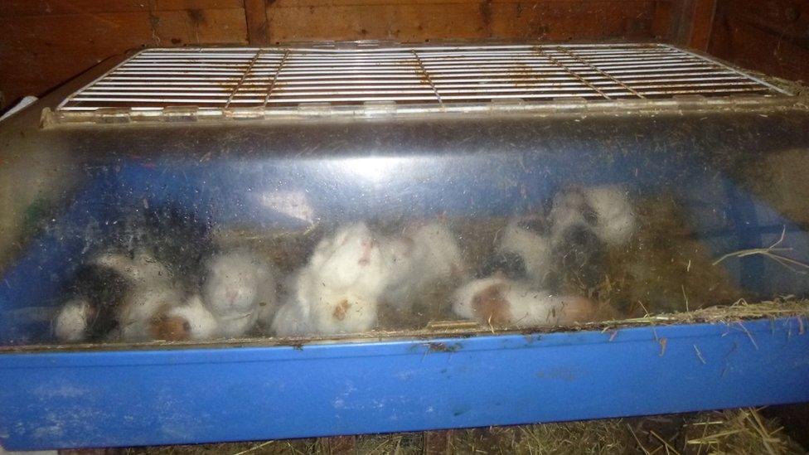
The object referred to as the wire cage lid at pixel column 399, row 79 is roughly 0.836 meters long.
